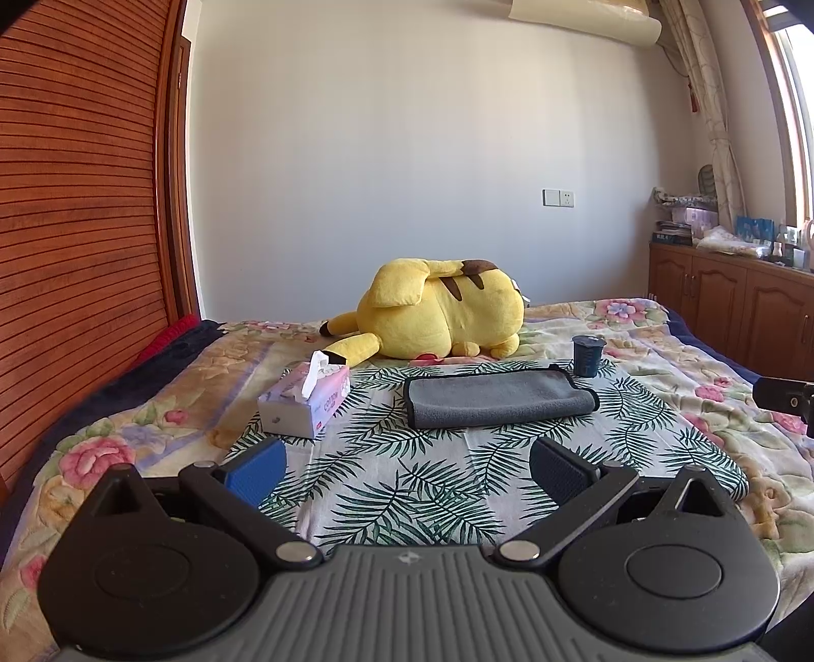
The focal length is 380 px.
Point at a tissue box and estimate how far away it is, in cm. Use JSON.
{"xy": [289, 417], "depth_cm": 49.8}
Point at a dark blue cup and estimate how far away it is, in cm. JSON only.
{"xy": [586, 346], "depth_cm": 64.4}
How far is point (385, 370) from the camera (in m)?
0.730
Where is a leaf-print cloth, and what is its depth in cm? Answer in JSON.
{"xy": [374, 481], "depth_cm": 41.2}
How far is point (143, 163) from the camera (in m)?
0.675
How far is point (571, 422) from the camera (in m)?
0.512
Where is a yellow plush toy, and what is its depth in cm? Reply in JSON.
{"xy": [419, 306], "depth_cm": 81.1}
